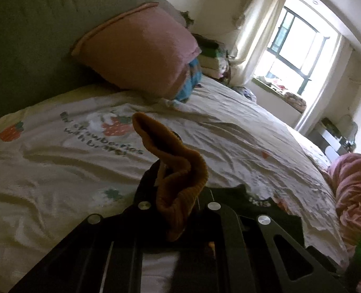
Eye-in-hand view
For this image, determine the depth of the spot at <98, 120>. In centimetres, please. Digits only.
40.6
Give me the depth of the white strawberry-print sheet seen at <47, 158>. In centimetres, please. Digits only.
24.7
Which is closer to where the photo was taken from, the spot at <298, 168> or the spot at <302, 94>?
spot at <298, 168>
